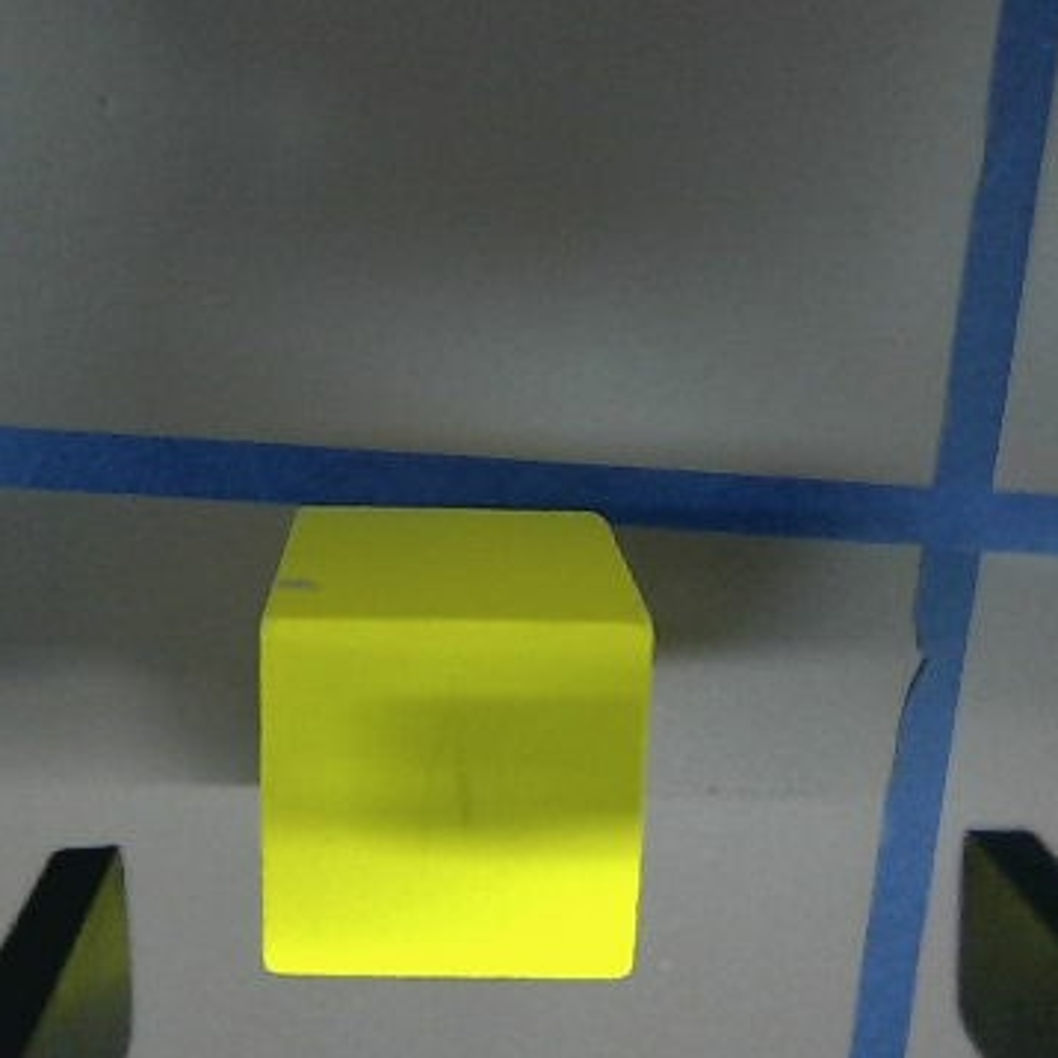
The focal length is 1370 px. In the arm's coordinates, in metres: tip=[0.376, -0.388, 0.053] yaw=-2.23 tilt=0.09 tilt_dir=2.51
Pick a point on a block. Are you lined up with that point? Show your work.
Block: pixel (456, 657)
Spot straight below the gripper: (531, 858)
Error right in the picture ≈ -0.009 m
Error up in the picture ≈ 0.026 m
Picture right, in the arm's axes = (cos(yaw), sin(yaw)) = (cos(-2.23), sin(-2.23)) = (-0.612, -0.790)
Picture up, in the arm's axes = (-sin(yaw), cos(yaw)) = (0.790, -0.612)
Move = error right × picture right + error up × picture up = -0.009 × (-0.612, -0.790) + 0.026 × (0.790, -0.612) = (0.026, -0.009) m
Goal = tip + move = (0.376, -0.388) + (0.026, -0.009) = (0.402, -0.397) m
Length of the move = √(0.026² + (-0.009)²) = 0.028 m
Lined up (within 0.02 m)? 0.028 ≥ 0.02, so no
